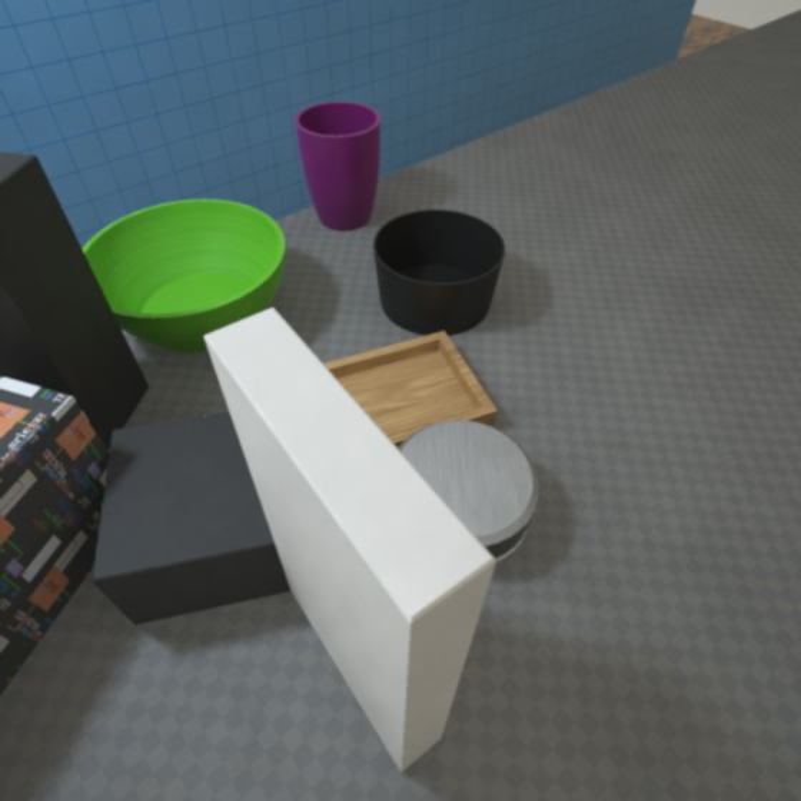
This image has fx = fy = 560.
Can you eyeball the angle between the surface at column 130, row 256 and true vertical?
25 deg
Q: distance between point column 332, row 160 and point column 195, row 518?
0.333 m
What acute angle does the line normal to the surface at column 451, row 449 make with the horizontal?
90 deg
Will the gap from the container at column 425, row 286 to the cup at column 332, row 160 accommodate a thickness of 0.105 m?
No
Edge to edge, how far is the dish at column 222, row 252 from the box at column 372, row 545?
0.175 m
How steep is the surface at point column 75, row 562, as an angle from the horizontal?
90 deg
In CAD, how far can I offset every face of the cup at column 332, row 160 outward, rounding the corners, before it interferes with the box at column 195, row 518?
0.258 m
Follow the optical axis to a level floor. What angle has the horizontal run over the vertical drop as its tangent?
41 deg
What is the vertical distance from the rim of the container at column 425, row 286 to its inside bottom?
0.050 m
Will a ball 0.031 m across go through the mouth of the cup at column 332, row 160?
Yes
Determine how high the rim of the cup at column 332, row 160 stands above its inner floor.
0.088 m
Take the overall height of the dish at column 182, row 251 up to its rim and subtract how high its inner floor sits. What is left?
0.053 m
